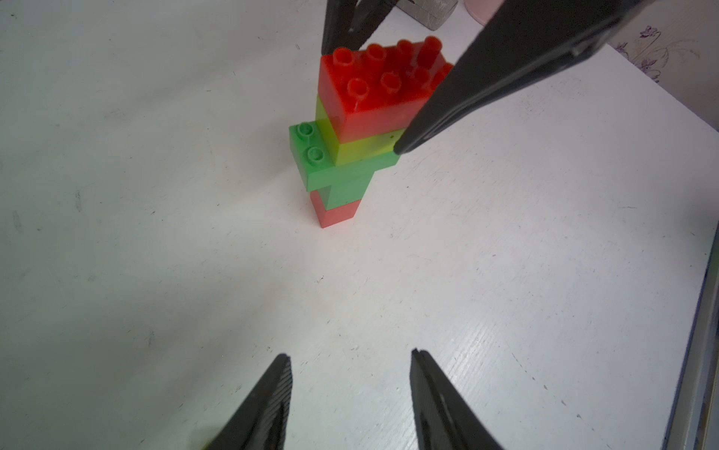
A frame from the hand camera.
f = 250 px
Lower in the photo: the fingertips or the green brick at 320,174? the fingertips
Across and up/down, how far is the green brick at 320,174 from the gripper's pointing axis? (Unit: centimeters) left by 1.9, up by 4.7
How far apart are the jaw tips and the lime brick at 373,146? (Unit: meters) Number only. 0.097
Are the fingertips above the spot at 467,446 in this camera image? yes
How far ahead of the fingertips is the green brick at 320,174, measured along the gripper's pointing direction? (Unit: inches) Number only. 2.9
